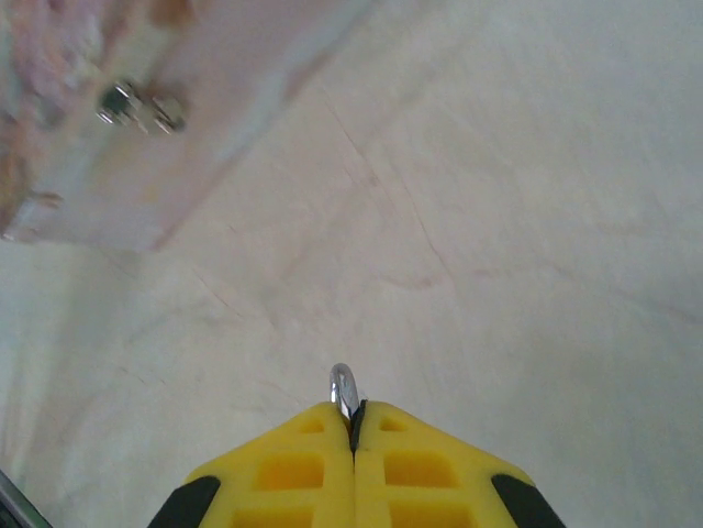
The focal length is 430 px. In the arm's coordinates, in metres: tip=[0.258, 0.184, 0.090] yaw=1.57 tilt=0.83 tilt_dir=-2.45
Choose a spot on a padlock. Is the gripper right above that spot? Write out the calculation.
Padlock: pixel (343, 389)
Where the gripper would land: (480, 385)
Gap right in the picture ≈ -0.002 m
Gap up in the picture ≈ 0.008 m
Picture right, in the arm's axes = (cos(yaw), sin(yaw)) = (cos(1.57), sin(1.57)) = (0.001, 1.000)
Picture up, in the arm's axes = (-sin(yaw), cos(yaw)) = (-1.000, 0.001)
Move = gap right × picture right + gap up × picture up = -0.002 × (0.001, 1.000) + 0.008 × (-1.000, 0.001) = (-0.008, -0.002) m
New position = tip + move = (0.258, 0.184) + (-0.008, -0.002) = (0.250, 0.182) m
Distance to move = √((-0.008)² + (-0.002)²) = 0.008 m
Lined up (within 0.02 m)? 0.008 < 0.02, so yes
